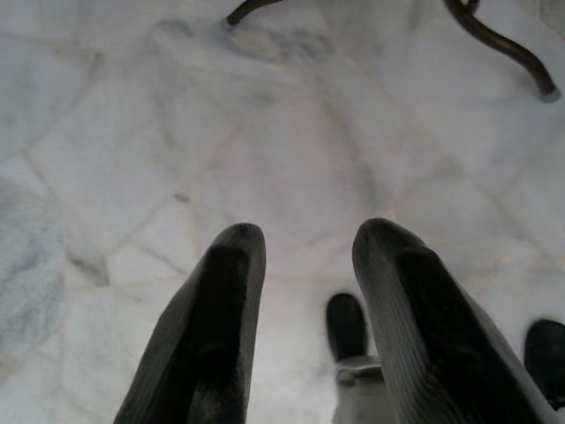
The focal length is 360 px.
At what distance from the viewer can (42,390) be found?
72.8cm

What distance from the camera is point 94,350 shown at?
720 mm

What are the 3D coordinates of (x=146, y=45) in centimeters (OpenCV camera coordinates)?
(-32.3, -38.8, 82.5)

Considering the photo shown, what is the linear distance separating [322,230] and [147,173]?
38.6cm

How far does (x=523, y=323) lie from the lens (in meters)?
0.625

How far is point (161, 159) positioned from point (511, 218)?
2.267ft

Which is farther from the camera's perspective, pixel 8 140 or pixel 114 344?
pixel 8 140

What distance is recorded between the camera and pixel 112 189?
765mm

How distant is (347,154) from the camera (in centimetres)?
69.7

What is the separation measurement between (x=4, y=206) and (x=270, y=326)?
2.147 feet

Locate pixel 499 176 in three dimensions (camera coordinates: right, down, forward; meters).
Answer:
(0.391, -0.069, 0.661)

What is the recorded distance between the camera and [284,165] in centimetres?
70.9

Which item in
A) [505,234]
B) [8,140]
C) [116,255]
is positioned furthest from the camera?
[8,140]

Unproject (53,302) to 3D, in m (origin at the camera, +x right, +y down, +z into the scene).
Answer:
(-0.484, 0.184, 0.742)

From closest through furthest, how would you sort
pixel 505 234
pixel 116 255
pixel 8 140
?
1. pixel 505 234
2. pixel 116 255
3. pixel 8 140

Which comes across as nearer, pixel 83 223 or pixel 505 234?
pixel 505 234

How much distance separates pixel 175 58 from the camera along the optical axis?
0.809 metres

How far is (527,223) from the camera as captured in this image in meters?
0.643

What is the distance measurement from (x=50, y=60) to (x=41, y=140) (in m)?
0.197

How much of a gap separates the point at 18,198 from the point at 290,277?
0.639 metres

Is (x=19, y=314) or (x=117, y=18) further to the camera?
(x=117, y=18)

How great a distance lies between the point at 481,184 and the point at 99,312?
2.574ft

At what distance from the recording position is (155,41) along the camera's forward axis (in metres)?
0.823
